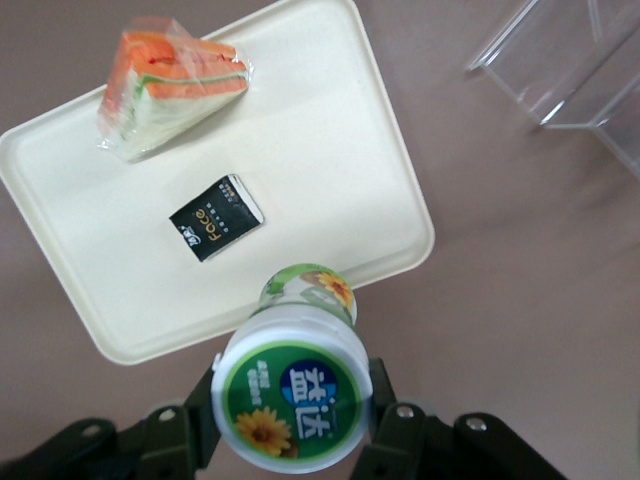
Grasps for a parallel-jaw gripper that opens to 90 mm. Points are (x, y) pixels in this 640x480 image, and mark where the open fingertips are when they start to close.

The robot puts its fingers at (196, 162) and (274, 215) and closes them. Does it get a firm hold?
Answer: No

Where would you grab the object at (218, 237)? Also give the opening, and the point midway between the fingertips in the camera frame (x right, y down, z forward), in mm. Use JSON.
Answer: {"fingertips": [[197, 184], [242, 247]], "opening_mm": 74, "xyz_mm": [-102, -24, 379]}

